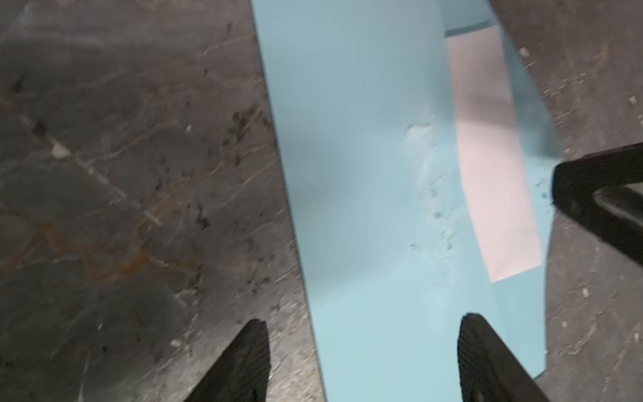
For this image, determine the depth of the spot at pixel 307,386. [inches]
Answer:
6.1
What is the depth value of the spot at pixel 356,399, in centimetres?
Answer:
16.3
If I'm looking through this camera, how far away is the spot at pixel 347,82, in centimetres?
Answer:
15.8
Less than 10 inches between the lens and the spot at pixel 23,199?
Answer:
yes
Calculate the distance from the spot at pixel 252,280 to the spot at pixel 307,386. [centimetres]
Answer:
4.6
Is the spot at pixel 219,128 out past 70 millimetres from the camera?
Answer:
yes
